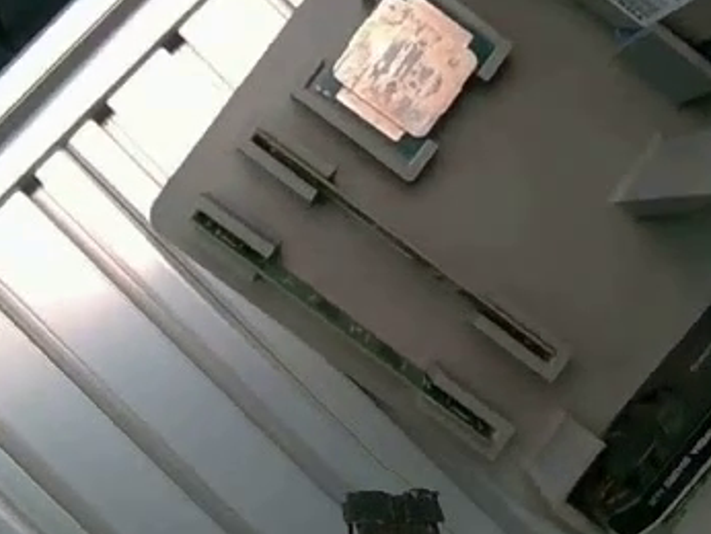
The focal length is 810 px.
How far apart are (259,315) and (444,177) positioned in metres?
0.09

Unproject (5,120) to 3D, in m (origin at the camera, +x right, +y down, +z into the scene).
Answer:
(-0.138, -0.058, 0.314)

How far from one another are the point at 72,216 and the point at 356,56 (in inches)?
5.04

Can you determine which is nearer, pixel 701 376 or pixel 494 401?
pixel 701 376

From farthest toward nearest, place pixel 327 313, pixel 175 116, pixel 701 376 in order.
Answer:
pixel 175 116 → pixel 327 313 → pixel 701 376

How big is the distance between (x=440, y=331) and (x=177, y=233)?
0.11 m

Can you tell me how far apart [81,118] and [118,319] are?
8.1 centimetres

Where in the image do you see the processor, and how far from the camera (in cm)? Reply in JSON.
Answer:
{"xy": [395, 64], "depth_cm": 29.7}

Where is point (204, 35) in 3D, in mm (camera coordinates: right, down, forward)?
(-60, -91, 315)

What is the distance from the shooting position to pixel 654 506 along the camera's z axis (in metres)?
0.25

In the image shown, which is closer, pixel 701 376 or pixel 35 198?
pixel 701 376

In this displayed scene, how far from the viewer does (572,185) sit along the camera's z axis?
31.6cm

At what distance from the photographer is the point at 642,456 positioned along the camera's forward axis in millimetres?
264

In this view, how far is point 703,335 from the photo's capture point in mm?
281

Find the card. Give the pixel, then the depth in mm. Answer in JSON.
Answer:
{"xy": [693, 405], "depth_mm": 258}

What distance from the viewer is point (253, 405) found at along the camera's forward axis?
322 mm

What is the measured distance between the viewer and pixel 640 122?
1.035ft

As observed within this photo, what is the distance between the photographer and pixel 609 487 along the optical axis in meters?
0.27

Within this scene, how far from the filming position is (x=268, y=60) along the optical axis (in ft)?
1.02
